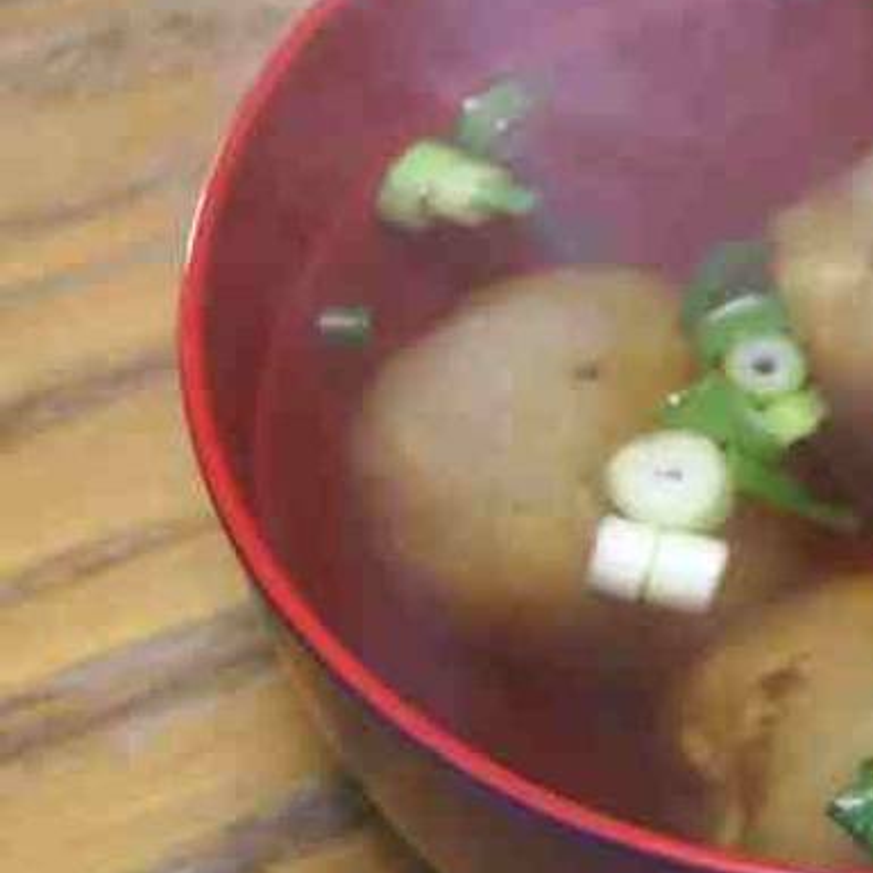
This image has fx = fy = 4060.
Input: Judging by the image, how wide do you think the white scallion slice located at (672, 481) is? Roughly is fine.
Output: 1 cm
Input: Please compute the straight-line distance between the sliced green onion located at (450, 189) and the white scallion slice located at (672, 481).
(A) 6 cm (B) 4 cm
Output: (B) 4 cm
